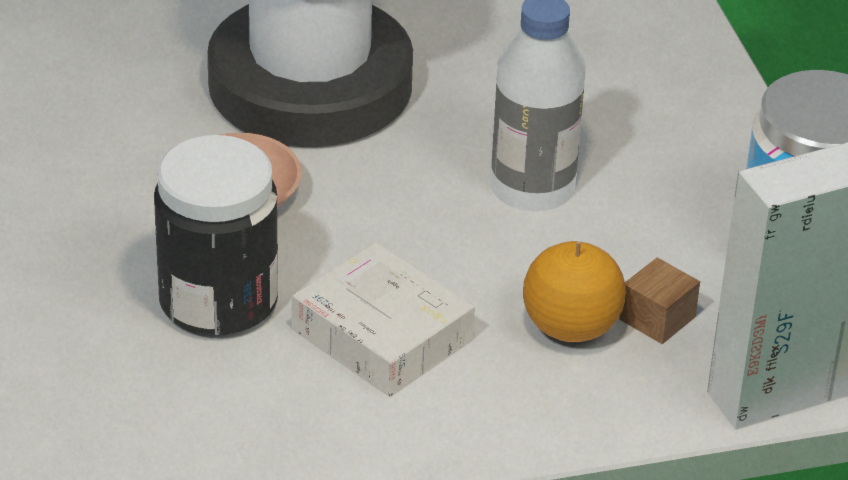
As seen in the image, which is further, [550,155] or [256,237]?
[550,155]

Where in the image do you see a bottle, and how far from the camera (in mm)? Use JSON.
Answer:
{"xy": [538, 110], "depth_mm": 1572}

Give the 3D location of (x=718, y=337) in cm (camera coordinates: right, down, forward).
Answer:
(17.1, 5.7, 146.6)

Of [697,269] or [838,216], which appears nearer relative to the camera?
[838,216]

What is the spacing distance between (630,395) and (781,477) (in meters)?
0.923

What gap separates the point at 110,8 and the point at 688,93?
411 mm

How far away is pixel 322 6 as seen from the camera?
162.8 centimetres

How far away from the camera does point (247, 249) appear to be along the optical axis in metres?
1.482

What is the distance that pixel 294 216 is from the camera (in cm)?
161.3

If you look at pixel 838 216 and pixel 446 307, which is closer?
pixel 838 216

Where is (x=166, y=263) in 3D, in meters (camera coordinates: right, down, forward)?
(-0.153, 0.014, 1.499)

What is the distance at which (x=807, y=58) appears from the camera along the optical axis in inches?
114.25

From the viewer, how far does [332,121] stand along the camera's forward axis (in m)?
1.652

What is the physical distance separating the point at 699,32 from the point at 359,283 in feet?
1.277

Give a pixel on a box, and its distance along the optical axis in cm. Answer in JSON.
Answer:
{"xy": [383, 318], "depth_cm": 150.0}

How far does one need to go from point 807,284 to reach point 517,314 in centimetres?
20.4

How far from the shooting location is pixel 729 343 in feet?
4.772

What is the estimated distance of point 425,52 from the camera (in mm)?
1754

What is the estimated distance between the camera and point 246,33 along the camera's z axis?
1.705m
